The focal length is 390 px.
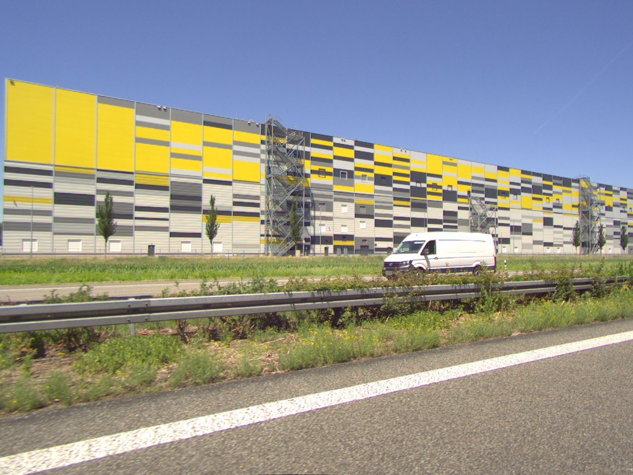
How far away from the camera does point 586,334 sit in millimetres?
6691

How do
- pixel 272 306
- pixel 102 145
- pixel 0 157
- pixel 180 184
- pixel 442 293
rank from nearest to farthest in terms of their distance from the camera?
pixel 272 306, pixel 442 293, pixel 0 157, pixel 102 145, pixel 180 184

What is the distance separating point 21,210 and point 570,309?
76.3 m

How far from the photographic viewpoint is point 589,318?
818cm

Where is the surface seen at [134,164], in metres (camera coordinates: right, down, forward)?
(-34.05, -13.02, 71.48)

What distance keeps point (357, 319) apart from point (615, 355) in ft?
12.2

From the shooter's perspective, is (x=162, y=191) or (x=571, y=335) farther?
(x=162, y=191)

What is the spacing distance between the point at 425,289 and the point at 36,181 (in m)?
74.5

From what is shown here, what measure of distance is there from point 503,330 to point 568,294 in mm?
5282

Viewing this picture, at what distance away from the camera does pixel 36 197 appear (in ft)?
207

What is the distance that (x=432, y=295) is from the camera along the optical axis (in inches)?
323

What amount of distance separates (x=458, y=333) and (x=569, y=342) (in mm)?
1613

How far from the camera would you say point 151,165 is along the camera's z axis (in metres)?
73.1

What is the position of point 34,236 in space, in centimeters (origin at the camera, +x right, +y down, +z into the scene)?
(-4714, -12, 6293)

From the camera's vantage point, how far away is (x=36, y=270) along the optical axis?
23.8 metres

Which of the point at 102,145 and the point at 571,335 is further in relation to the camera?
the point at 102,145

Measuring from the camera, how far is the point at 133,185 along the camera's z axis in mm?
71245

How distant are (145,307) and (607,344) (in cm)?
673

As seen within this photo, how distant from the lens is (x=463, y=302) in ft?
29.5

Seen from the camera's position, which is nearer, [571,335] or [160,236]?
[571,335]

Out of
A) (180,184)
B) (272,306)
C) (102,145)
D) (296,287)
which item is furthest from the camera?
(180,184)

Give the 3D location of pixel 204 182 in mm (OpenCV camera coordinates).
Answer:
(-22770, -10726, 78406)

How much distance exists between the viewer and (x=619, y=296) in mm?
9105
